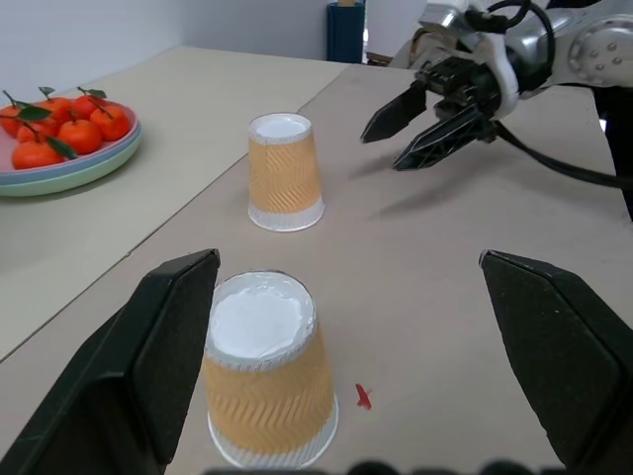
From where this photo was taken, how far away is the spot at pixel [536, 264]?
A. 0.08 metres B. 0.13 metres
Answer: A
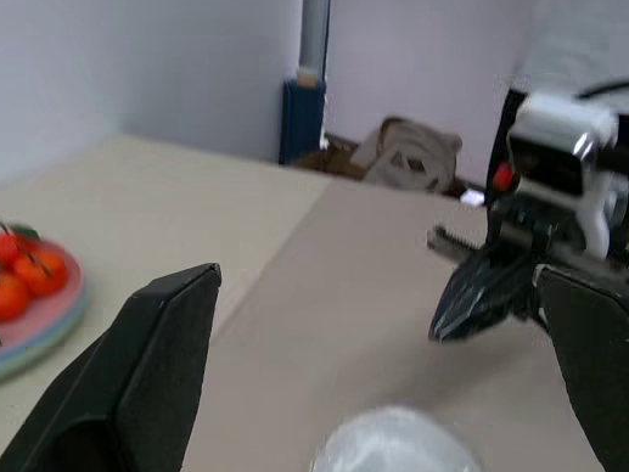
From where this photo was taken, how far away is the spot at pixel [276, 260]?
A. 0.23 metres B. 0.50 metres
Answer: B
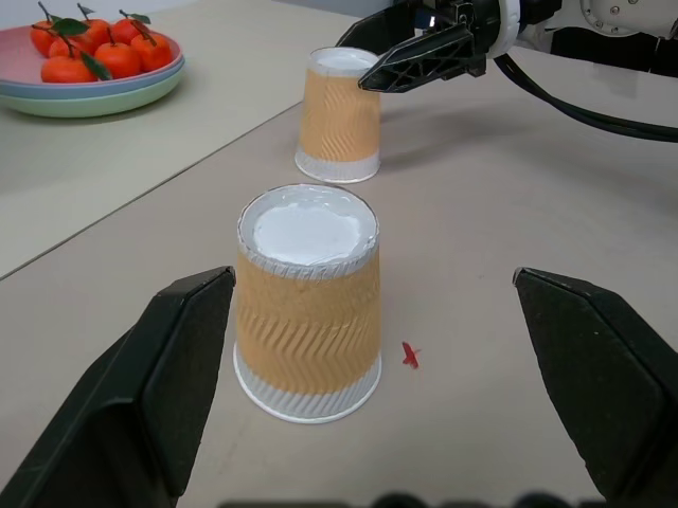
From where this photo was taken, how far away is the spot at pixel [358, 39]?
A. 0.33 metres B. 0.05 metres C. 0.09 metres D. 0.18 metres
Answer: A
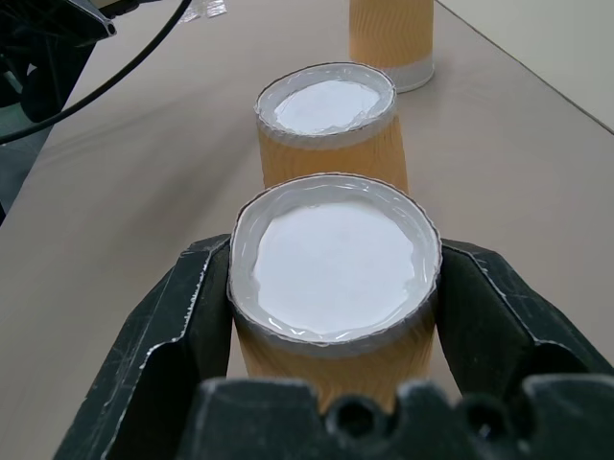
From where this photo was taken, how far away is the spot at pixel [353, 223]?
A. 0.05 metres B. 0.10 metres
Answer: B
